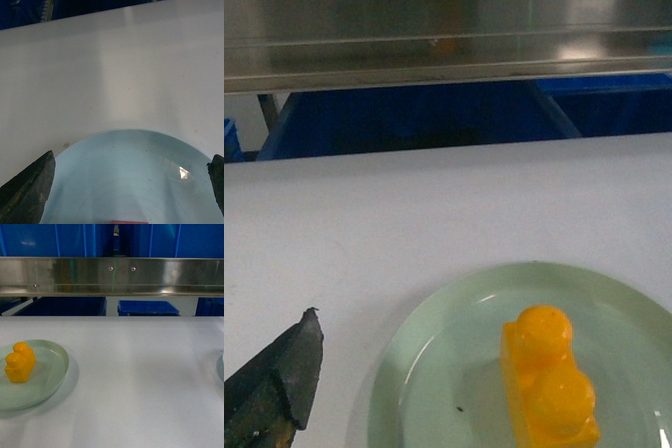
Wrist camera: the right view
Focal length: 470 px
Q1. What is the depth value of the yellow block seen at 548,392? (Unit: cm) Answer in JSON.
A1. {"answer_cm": 19.0}

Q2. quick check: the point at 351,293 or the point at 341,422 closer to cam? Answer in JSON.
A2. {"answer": "point at 341,422"}

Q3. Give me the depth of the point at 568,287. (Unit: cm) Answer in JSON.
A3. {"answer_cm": 28.3}

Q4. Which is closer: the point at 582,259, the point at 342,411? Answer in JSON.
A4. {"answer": "point at 342,411"}

